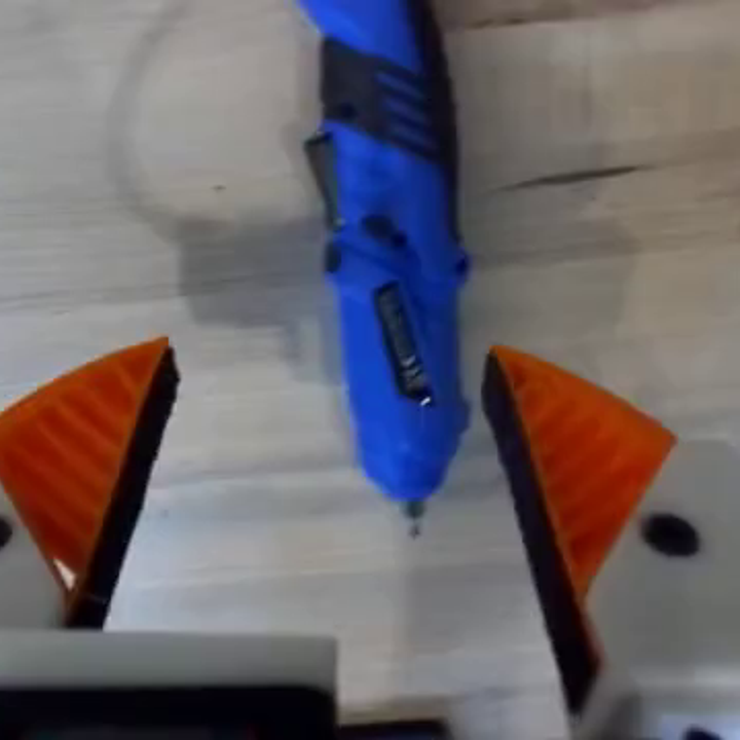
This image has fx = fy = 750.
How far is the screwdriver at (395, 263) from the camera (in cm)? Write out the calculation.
Real size: about 5.4 cm
Endpoints: (325, 269), (468, 258)
Size in the image = sqrt((468 - 325)^2 + (269 - 258)^2) = 143 px
Depth = focal length * real size / size in the image = 750 * 5.4 / 143 = 28.3 cm
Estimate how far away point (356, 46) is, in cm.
25.2
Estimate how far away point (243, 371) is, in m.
0.327
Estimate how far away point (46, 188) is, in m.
0.300
